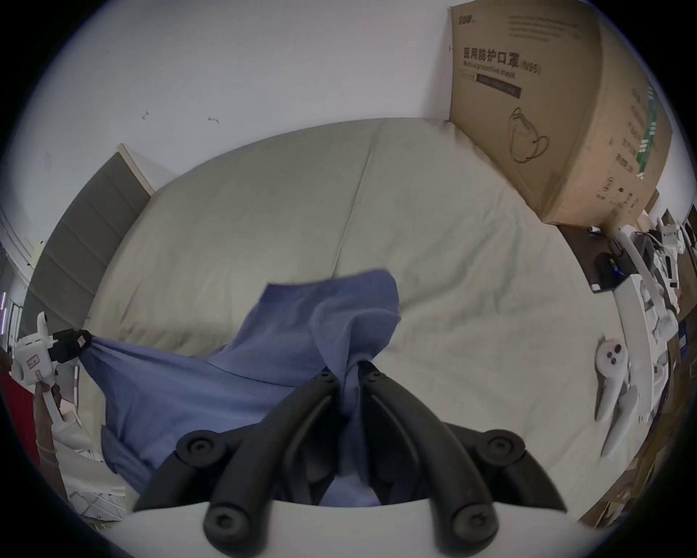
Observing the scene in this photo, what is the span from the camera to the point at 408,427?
0.05m

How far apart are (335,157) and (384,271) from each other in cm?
35.0

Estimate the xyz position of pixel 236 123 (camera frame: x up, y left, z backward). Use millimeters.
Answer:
(619, 442, -584)

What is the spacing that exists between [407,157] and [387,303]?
1.202 ft

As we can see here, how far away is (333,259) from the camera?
0.28 metres

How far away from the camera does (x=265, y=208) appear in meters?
0.37

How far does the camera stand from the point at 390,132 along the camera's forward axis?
1.660ft

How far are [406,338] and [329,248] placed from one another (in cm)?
16.3

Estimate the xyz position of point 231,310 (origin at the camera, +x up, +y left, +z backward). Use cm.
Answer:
(-4.5, 16.9, -26.5)

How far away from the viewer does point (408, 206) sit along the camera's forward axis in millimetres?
321

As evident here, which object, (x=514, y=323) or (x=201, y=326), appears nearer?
(x=514, y=323)

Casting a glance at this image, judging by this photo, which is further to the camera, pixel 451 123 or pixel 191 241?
pixel 451 123

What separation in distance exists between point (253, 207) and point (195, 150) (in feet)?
2.30

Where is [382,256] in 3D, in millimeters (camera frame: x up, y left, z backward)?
(31, -46, -276)

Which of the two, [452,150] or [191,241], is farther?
[452,150]

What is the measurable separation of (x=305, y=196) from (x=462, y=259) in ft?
0.98

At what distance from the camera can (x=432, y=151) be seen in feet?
1.39

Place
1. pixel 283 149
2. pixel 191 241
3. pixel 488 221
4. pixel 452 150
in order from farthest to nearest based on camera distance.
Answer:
pixel 283 149 → pixel 452 150 → pixel 191 241 → pixel 488 221

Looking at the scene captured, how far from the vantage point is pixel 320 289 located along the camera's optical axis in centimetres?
25.9

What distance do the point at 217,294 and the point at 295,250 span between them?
143 millimetres

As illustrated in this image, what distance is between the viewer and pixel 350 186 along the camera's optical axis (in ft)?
1.21

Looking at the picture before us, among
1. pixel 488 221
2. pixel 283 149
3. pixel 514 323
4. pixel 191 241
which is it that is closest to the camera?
pixel 514 323

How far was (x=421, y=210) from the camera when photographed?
313mm
